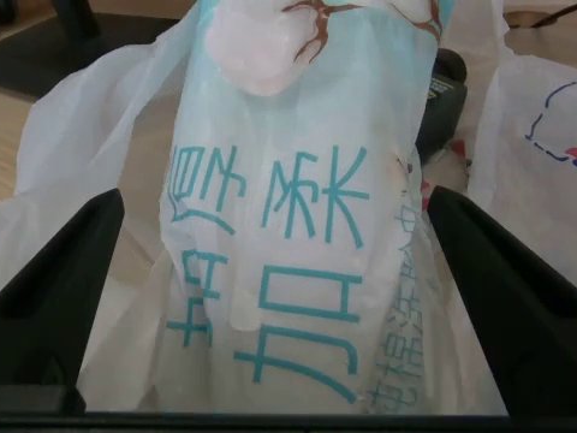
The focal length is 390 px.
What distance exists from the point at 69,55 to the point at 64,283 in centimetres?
39.4

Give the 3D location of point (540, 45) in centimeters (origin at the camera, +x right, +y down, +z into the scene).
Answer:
(19.0, -13.0, 31.8)

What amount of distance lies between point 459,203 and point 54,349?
10.6 cm

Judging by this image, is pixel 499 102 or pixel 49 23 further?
pixel 49 23

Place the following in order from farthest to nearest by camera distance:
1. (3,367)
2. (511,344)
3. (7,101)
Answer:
1. (7,101)
2. (511,344)
3. (3,367)

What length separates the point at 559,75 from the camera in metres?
0.174

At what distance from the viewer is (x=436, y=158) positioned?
0.677 ft

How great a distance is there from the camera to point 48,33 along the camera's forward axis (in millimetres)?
435

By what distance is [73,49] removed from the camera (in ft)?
1.278

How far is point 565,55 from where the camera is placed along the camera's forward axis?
30.3 centimetres

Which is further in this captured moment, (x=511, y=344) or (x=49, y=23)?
(x=49, y=23)

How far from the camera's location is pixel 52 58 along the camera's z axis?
381 mm

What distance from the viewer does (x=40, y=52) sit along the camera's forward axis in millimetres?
397

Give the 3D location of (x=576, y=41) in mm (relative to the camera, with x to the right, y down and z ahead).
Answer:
(215, -132, 318)

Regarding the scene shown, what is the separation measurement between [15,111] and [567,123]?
0.397 m

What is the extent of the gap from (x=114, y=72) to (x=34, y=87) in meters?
0.225

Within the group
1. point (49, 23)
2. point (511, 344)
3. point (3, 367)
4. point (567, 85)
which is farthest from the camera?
point (49, 23)

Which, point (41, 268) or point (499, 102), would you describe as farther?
point (499, 102)

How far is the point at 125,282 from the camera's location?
6.31 inches

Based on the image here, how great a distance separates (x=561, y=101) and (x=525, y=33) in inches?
8.52

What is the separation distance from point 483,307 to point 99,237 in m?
0.096

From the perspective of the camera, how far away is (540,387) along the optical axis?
0.263ft

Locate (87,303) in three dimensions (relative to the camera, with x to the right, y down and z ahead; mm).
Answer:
(-48, 21, 89)
